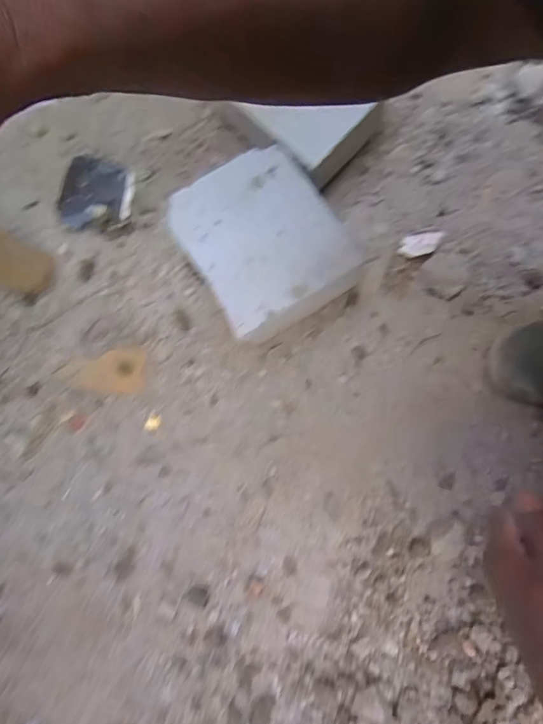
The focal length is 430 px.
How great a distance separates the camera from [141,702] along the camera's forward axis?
1.485 ft

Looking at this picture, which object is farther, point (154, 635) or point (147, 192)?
point (147, 192)

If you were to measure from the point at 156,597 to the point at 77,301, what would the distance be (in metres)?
0.369

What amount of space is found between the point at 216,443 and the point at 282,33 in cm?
41.0

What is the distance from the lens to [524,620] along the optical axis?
0.274 meters

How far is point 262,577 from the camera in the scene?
48.7cm

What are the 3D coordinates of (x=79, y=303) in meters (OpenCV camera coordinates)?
(-0.248, -0.075, 0.551)

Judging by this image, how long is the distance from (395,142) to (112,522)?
615mm

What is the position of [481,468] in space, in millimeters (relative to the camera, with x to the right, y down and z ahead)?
(246, 125, 501)

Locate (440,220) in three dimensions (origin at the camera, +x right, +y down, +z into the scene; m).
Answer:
(0.222, -0.186, 0.563)

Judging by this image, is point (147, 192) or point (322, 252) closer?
point (322, 252)

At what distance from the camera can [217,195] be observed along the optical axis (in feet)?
1.656

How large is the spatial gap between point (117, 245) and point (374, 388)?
38.2 cm

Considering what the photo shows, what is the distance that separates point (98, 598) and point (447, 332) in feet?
1.680

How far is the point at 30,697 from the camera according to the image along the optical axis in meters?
0.442

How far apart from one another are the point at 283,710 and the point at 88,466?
346mm

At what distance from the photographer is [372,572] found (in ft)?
1.598

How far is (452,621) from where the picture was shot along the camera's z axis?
1.551 feet

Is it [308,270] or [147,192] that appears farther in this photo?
[147,192]

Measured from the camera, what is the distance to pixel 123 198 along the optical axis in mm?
571

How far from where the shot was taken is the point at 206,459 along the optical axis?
1.688ft
